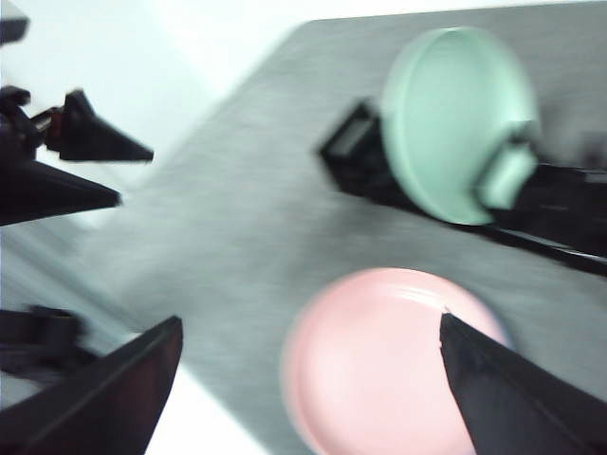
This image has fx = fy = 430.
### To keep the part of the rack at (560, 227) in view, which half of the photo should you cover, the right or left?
Left

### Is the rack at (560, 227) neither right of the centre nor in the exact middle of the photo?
No

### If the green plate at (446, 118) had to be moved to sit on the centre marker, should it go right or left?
Left

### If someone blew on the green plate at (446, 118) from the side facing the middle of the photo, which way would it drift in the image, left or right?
Right

